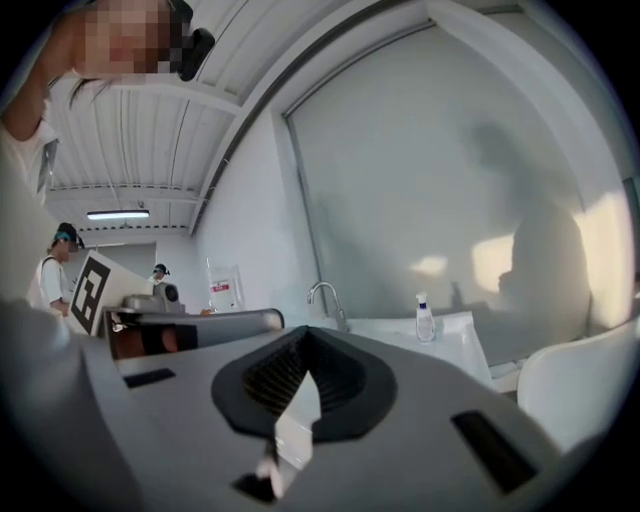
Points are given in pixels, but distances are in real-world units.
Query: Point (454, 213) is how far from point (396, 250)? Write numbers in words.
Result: Twelve inches
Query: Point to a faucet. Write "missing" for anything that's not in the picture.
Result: (341, 315)
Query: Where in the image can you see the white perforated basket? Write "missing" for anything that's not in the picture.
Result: missing
